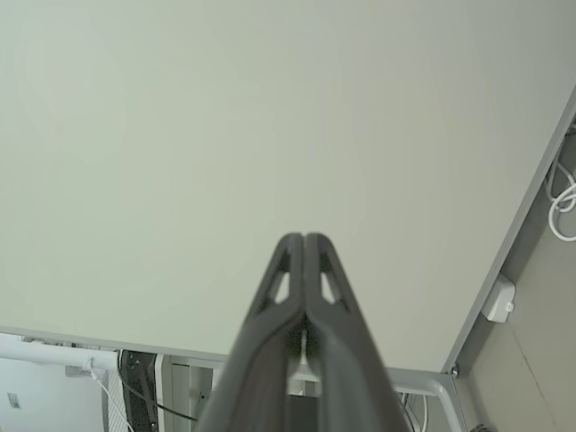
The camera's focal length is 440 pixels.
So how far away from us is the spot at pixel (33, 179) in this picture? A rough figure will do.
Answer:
778 millimeters.
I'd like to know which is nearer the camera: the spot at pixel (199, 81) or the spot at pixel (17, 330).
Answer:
The spot at pixel (199, 81).
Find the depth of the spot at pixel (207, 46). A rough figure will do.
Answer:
656 millimeters.
